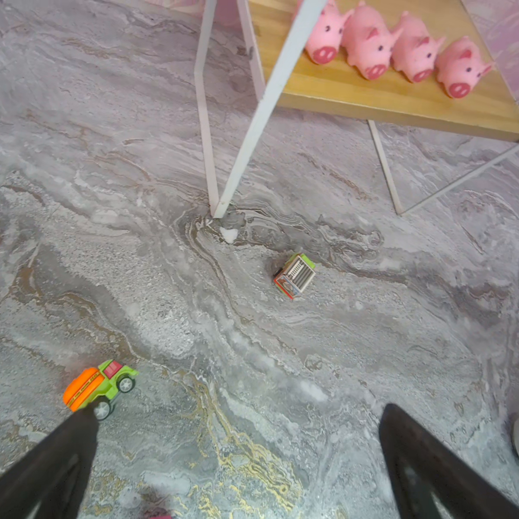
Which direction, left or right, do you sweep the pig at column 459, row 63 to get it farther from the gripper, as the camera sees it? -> Right
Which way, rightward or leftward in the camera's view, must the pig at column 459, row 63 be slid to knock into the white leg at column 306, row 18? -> Leftward
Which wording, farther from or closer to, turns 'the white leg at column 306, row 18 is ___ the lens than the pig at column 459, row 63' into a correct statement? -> Closer to
